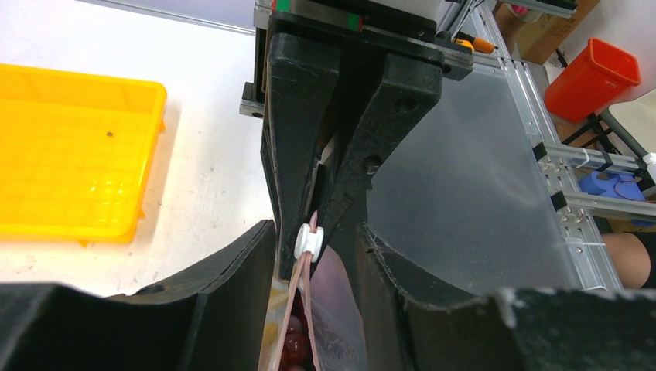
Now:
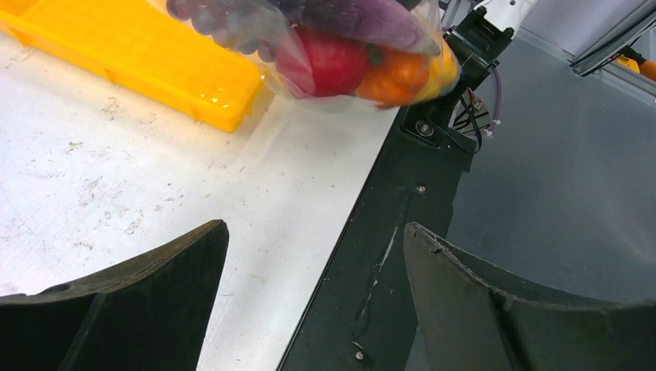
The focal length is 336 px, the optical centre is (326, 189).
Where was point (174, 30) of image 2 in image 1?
[25, 155]
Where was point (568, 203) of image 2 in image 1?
[460, 182]
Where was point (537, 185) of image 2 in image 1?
[431, 176]
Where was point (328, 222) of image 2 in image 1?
hidden
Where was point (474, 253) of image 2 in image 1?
[402, 261]
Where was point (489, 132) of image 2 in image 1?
hidden
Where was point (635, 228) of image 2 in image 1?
[515, 181]
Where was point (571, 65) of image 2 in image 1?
hidden
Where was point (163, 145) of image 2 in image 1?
hidden
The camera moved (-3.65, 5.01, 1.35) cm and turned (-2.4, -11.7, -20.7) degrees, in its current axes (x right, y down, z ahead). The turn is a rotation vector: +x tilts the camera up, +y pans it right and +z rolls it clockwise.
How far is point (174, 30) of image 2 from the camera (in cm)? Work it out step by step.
Same point in image 1: (25, 155)
Lens distortion: small
Corrected for the turn = (25, 155) rotated by (2.4, 11.7, 20.7) degrees = (156, 66)
Parallax in y = 66 - 30 = 36 px
Pixels from centre = 66 - 189 = -123 px
Depth = (focal length × move down - pixels from centre × move ahead) / parallax = (336 × 5.01 - (-123) × 1.35) / 36 = (1683.36 - (-166.05)) / 36 = 1849.41 / 36 = 51.4 cm
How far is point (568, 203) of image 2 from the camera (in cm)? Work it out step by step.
Same point in image 1: (460, 182)
Lens distortion: small
Corrected for the turn = (460, 182) rotated by (2.4, 11.7, 20.7) degrees = (542, 233)
Parallax in y = 233 - 203 = 30 px
Pixels from centre = 233 - 189 = 44 px
Depth = (focal length × move down - pixels from centre × move ahead) / parallax = (336 × 5.01 - 44 × 1.35) / 30 = (1683.36 - 59.4) / 30 = 1623.96 / 30 = 54.1 cm
